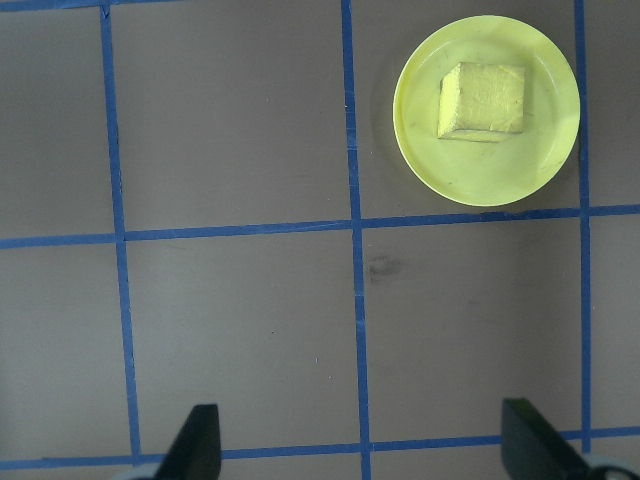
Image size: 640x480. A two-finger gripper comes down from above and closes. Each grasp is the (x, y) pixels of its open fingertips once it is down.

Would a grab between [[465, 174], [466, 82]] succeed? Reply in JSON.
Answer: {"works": false, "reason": "finger_hits_object"}

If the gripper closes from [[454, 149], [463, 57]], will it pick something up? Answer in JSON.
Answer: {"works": true}

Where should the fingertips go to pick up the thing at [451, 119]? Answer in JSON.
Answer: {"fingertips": [[470, 150], [471, 58]]}

